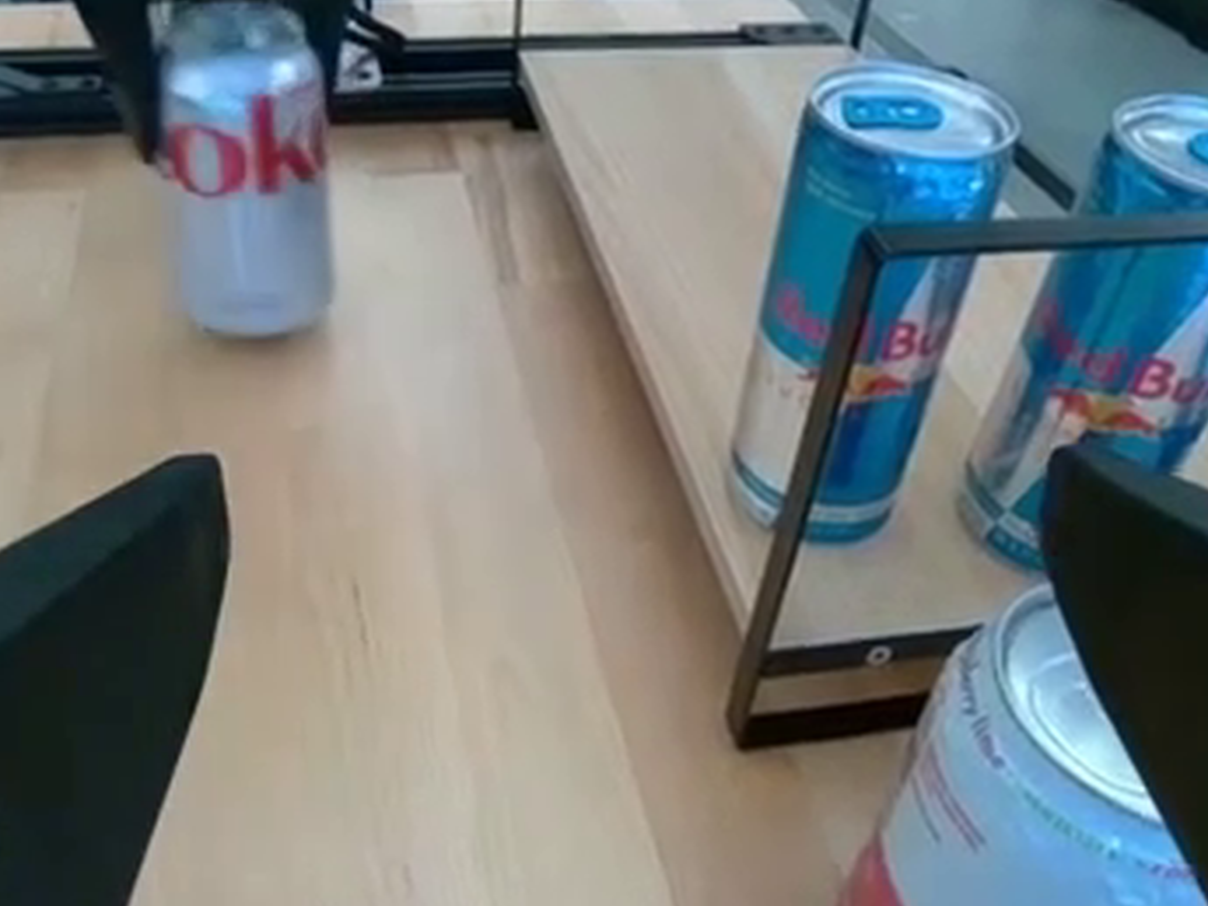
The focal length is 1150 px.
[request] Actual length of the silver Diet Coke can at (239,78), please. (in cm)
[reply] 13.3
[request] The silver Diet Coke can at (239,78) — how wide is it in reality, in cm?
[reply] 6.0
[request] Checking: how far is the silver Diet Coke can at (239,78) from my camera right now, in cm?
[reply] 40.9
